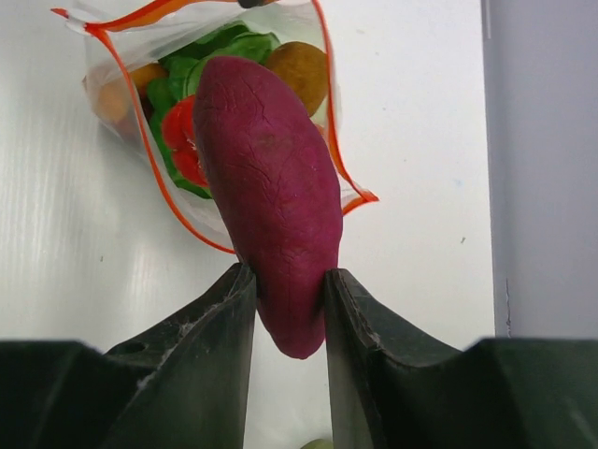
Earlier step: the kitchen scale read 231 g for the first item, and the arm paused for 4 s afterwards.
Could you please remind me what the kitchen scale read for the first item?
The kitchen scale read 231 g for the first item.
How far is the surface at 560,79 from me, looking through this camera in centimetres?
60.4cm.
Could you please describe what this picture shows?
Two dark gripper fingers hold a purple, sweet potato-like object in front of an open, orange-edged translucent bag of colourful produce-like items on a white surface.
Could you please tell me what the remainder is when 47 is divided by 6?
The remainder is 5.
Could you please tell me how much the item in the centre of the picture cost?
I'm sorry, but I can't tell its price from a photo.
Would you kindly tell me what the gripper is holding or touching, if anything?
A purple sweet potato-like object.
